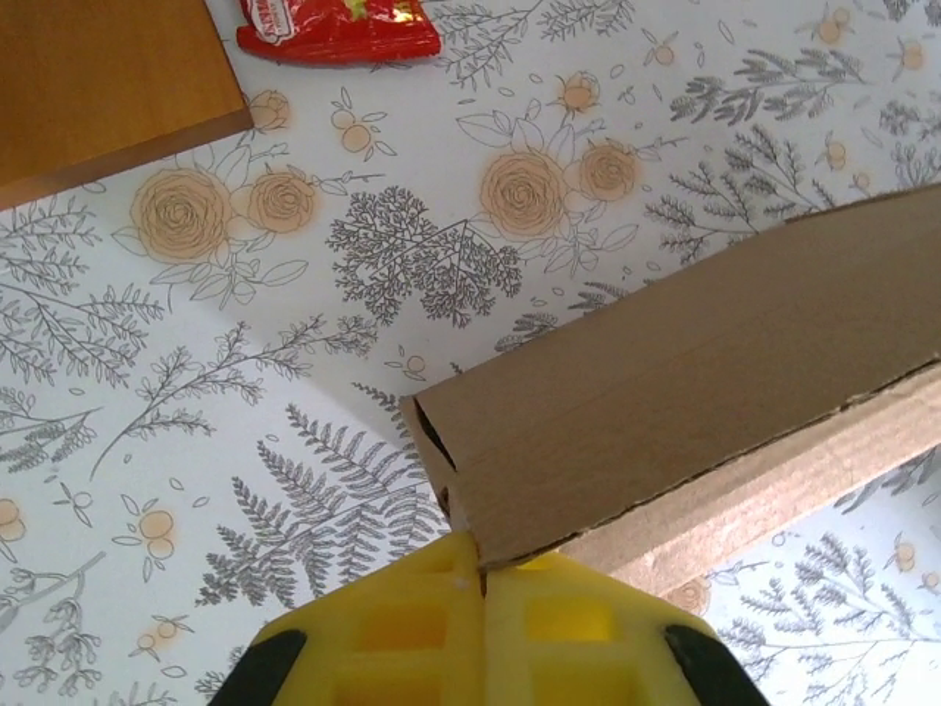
Left or right in the image: which way should the red snack packet be moved to line up with the gripper? Answer: Right.
The gripper should line up with the wooden board at (115, 84); which way should it move sideways? Answer: Left.
